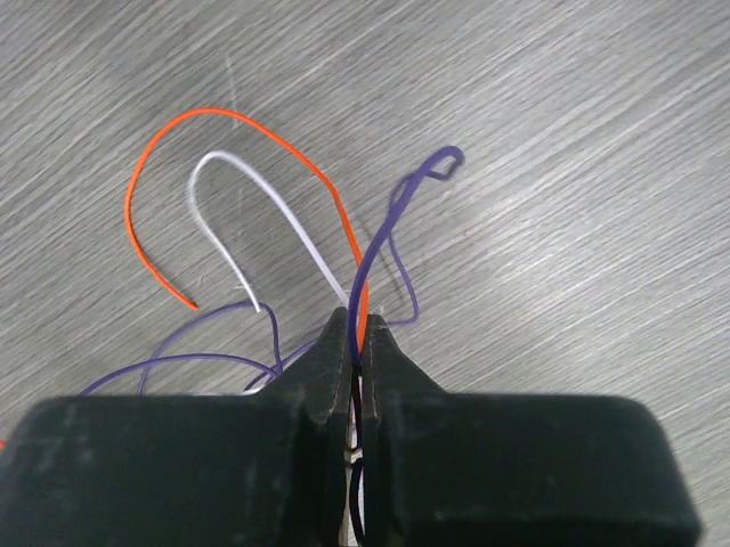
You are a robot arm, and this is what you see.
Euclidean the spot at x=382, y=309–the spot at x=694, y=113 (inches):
6
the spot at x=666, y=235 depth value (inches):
8
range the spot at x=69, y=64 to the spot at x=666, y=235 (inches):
10
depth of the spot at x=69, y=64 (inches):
7
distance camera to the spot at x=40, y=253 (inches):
8
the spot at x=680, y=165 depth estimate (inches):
7
